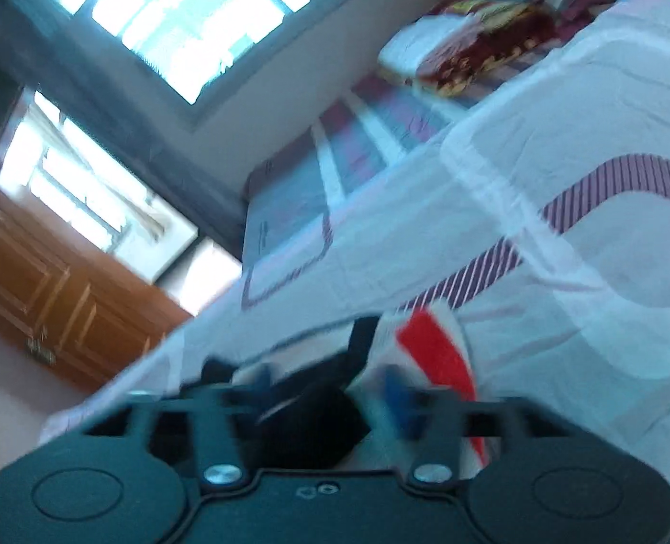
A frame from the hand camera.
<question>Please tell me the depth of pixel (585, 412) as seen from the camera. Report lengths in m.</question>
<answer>It's 0.104 m away.</answer>
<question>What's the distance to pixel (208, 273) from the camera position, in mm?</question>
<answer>I'd estimate 2780 mm.</answer>
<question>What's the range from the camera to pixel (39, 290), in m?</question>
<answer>1.511 m or so.</answer>
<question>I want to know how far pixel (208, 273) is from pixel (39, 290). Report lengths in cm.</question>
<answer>Roughly 142.5 cm in a straight line.</answer>
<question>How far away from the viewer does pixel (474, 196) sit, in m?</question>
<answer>Somewhere near 0.215 m.</answer>
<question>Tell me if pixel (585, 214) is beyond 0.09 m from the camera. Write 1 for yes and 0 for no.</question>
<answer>1</answer>
